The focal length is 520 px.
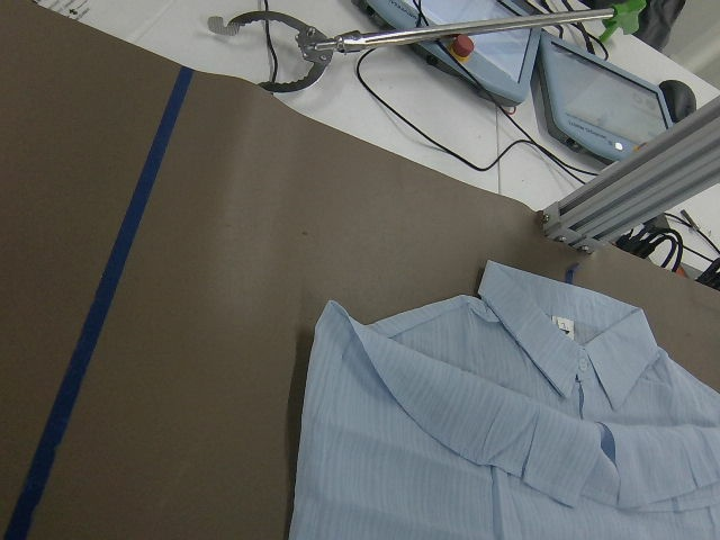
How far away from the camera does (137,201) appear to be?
35.9 cm

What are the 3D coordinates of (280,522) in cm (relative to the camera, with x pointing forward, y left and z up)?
(31.7, 4.8, -15.1)

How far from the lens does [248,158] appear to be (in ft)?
1.360

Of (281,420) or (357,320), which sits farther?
(357,320)

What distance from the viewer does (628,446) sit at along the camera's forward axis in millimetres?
463

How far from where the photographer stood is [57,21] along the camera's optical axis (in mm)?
388

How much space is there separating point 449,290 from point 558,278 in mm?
138

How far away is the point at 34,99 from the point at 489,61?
611 millimetres

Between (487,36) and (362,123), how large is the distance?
0.963 feet

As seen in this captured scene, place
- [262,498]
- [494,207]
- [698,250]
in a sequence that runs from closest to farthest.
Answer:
[262,498], [494,207], [698,250]

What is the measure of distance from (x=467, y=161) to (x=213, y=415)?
1.652 feet

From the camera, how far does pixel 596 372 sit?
0.492 metres

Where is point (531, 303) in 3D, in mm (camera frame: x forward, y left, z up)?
(483, -158, -28)

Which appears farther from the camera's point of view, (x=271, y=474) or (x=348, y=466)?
(x=348, y=466)

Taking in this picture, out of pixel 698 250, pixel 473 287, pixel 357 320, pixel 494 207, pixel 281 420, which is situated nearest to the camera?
pixel 281 420

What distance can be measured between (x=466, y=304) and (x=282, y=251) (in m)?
0.166

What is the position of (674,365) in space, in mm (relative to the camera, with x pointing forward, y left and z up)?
(550, -331, -97)

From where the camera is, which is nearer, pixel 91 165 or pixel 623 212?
pixel 91 165

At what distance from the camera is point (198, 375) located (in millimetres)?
331

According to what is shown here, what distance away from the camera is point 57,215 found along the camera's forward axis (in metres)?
0.332

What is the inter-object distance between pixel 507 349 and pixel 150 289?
0.295 meters

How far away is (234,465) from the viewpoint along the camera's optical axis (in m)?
0.318

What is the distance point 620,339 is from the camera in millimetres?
521
